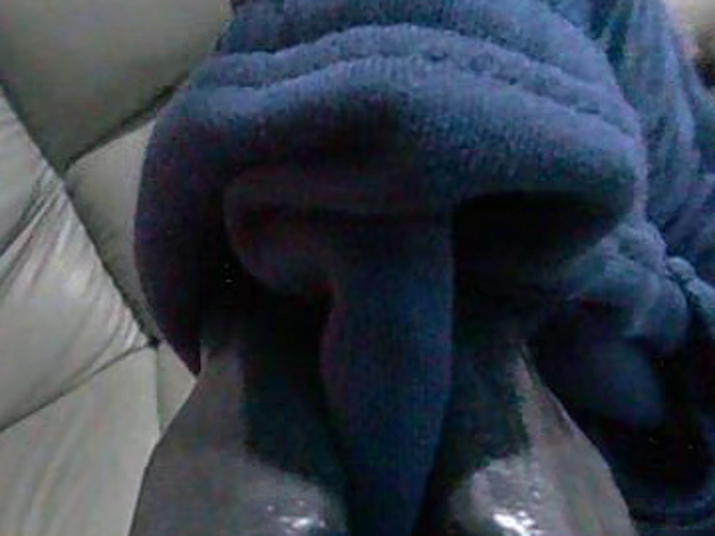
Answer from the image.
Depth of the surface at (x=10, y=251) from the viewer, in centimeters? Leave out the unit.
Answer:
88.7
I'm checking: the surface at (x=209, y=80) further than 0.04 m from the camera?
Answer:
yes
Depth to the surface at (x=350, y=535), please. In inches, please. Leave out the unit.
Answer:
2.4
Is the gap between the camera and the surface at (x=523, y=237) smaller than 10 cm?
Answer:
yes
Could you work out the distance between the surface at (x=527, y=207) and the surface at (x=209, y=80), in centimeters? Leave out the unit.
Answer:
3.1
